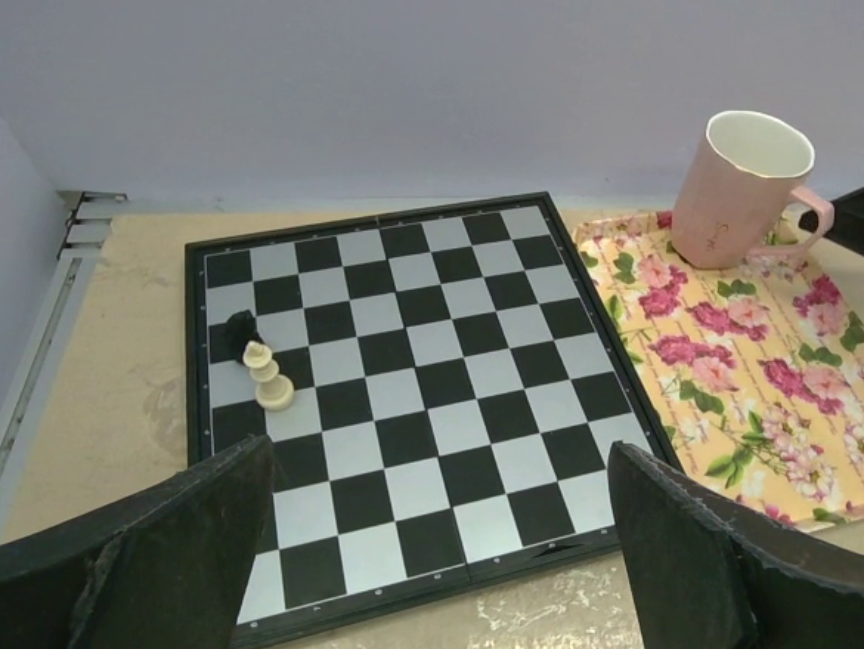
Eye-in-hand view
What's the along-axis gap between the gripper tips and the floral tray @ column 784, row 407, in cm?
Roughly 18.2 cm.
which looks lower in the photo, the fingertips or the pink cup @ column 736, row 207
The fingertips are lower in the photo.
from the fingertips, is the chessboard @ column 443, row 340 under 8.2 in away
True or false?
false
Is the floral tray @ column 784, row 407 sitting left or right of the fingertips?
Easy: right.
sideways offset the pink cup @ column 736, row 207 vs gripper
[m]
0.213 m to the right, more or less.
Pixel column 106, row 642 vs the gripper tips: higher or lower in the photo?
Pixel column 106, row 642 is lower in the photo.
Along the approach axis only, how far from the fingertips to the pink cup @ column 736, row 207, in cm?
29.6 cm ahead.
